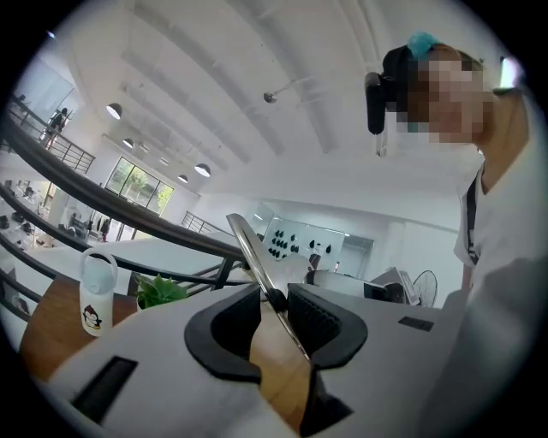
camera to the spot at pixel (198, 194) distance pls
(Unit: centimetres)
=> 608.0 cm
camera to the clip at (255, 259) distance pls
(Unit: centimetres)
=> 11.5 cm
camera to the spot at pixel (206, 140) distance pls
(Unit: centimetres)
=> 377.6 cm
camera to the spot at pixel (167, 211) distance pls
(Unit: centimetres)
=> 507.0 cm
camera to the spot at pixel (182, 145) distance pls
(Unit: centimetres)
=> 407.3 cm
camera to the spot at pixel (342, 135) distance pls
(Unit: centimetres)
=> 228.6 cm
